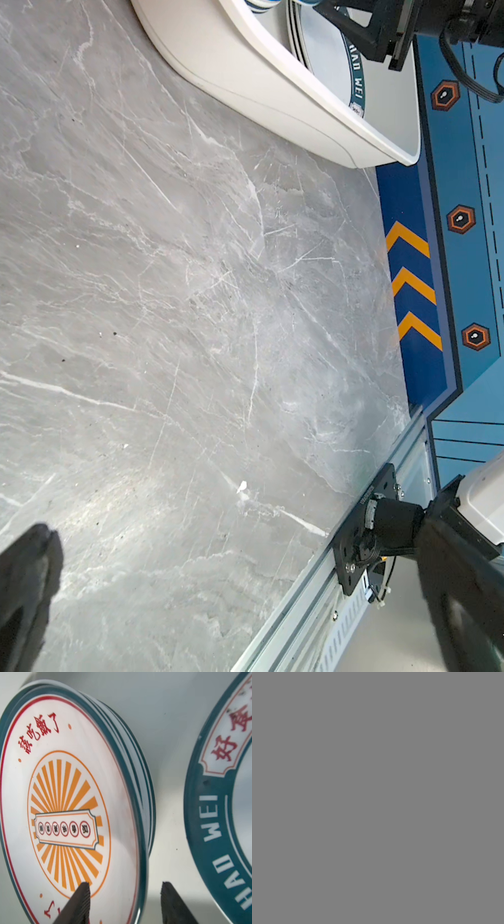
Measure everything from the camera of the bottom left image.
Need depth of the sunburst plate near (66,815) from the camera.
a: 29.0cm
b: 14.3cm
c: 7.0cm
b: 14.3cm
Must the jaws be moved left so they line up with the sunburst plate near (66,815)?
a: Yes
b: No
a: Yes
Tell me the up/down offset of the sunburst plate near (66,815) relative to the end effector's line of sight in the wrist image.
0.8cm up
